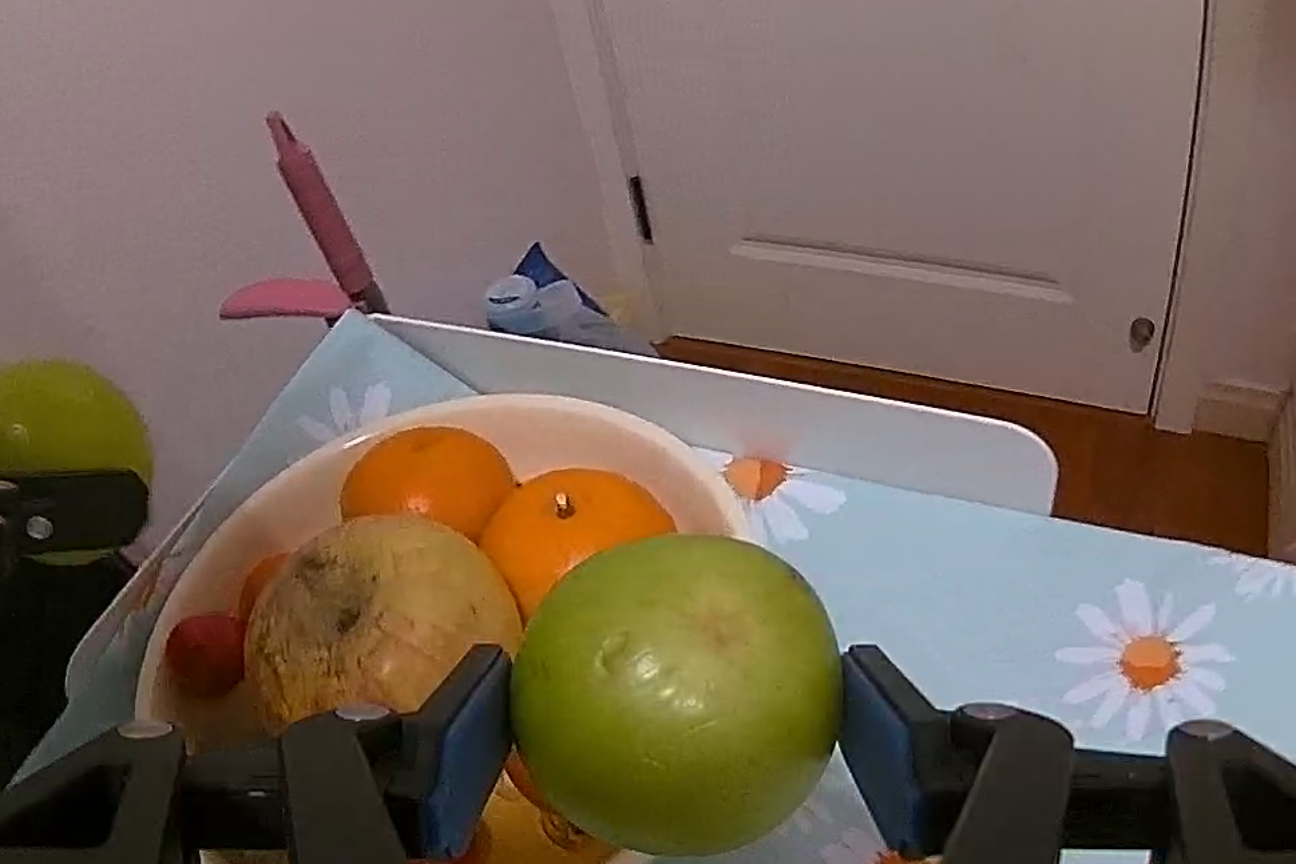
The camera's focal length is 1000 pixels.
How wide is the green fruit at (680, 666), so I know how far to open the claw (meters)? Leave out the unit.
0.044
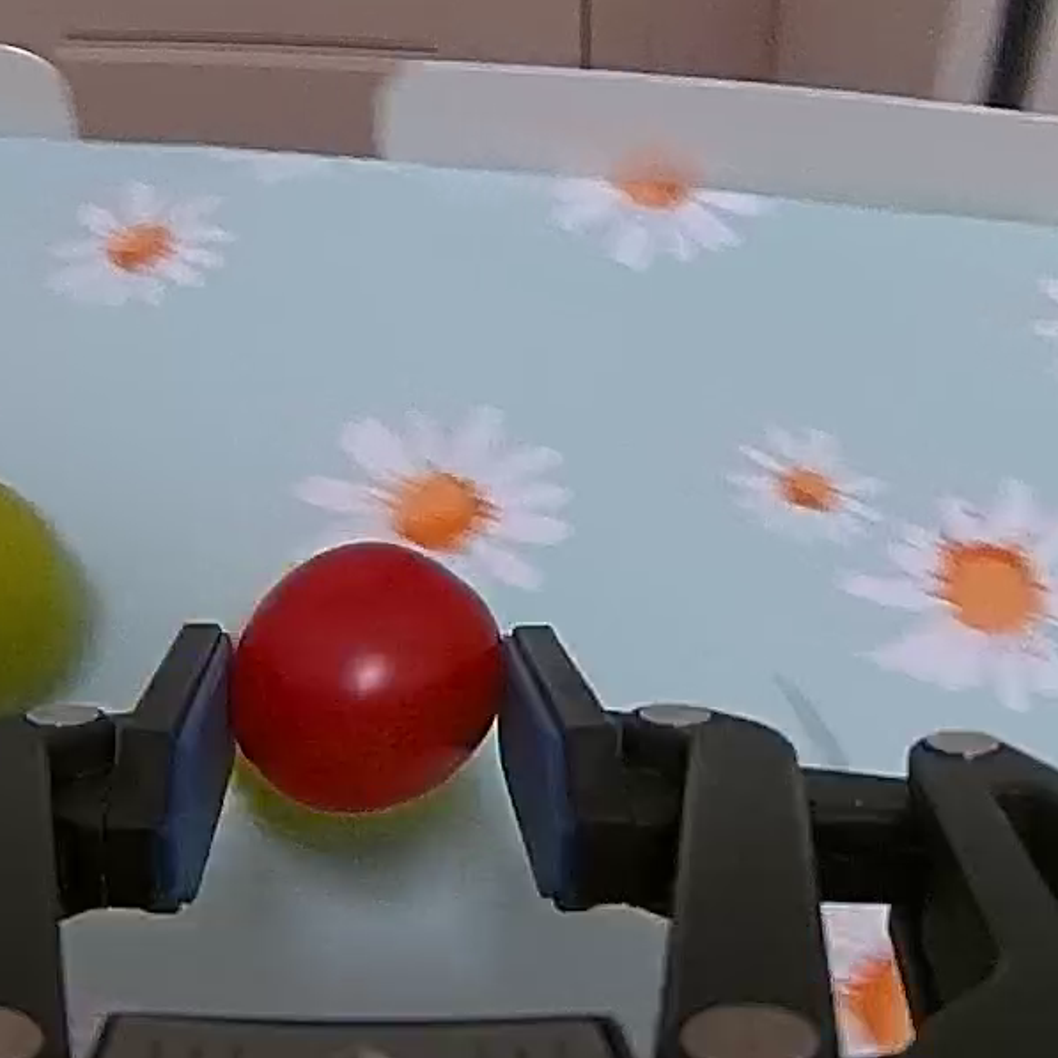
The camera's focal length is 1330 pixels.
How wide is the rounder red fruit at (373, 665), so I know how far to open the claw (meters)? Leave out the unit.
0.027
